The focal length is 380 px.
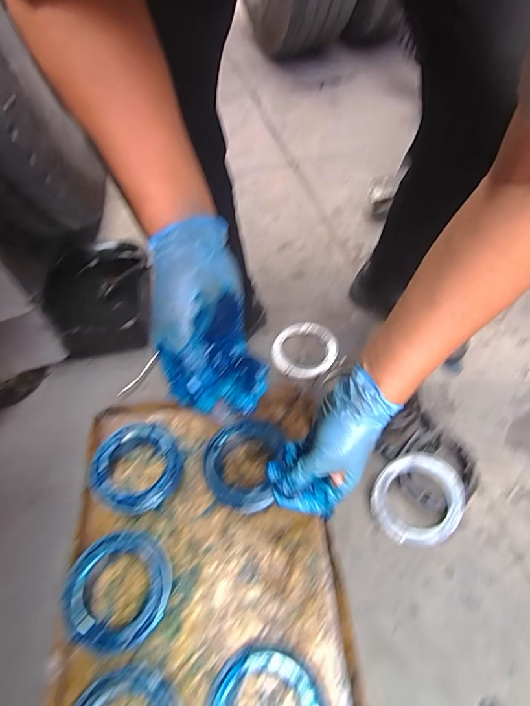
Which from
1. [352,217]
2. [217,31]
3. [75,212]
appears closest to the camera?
[217,31]

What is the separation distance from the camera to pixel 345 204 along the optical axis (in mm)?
1012

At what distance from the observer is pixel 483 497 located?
59.5 cm

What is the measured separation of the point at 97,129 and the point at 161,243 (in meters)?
0.10

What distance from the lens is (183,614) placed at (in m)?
0.53

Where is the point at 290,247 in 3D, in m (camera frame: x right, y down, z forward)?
(0.063, -0.260, 0.944)

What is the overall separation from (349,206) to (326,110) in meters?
0.56

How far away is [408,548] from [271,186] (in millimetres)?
937

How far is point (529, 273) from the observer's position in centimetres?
29.0

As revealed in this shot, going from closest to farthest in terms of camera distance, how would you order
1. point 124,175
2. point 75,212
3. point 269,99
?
1. point 124,175
2. point 75,212
3. point 269,99

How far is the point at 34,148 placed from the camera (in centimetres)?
60.9

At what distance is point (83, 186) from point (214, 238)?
67.8 centimetres

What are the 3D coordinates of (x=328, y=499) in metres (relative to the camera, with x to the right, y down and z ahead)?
(0.065, 0.149, 0.391)

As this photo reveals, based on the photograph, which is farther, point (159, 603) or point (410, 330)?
point (159, 603)

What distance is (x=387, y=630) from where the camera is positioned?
1.653 feet

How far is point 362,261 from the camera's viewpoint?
2.967ft

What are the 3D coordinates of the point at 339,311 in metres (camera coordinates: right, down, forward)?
(0.161, -0.088, 0.825)

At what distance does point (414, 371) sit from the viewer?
1.108ft

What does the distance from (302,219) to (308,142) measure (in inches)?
15.81

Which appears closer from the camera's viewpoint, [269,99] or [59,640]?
[59,640]

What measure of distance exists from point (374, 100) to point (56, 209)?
1.14m

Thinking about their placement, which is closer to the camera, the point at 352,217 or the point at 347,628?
the point at 347,628

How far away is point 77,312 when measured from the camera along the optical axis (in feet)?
2.80
